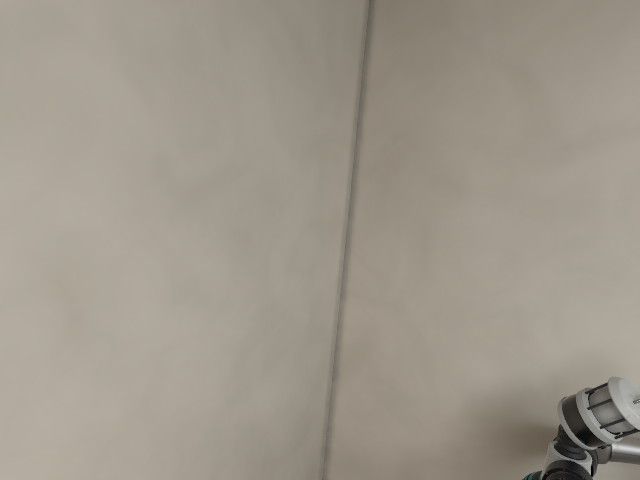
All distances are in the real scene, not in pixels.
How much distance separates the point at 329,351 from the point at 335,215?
61.4 cm

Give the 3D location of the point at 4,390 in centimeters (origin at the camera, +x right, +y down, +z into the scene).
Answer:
(-63.6, 30.3, 89.3)

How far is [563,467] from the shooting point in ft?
3.672

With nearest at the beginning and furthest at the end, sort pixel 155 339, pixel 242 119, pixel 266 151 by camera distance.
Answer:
1. pixel 155 339
2. pixel 242 119
3. pixel 266 151

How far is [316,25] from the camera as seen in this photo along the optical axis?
157.0cm

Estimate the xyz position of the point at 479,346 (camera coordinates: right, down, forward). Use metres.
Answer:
(0.599, 0.400, 1.665)

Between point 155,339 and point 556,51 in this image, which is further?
point 556,51

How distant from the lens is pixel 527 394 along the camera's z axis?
158.1 centimetres

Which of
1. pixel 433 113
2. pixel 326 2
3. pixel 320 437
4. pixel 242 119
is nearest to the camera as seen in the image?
pixel 242 119

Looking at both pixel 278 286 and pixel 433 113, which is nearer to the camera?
pixel 278 286

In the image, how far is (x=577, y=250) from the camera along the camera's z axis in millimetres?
1472

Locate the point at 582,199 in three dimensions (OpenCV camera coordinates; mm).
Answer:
(863, -133, 1457)

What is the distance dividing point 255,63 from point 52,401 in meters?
1.043

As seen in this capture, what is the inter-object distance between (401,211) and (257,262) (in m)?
0.660

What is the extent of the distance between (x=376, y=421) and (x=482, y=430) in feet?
1.477

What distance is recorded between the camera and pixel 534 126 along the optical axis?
152.5 centimetres

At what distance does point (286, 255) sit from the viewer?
1.615m

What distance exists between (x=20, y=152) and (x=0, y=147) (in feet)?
0.112

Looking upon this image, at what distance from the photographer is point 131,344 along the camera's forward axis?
1125 millimetres

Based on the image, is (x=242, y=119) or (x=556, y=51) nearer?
(x=242, y=119)

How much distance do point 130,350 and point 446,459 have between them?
51.57 inches

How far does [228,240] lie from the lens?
1.358 meters

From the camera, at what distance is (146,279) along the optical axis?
1134 millimetres
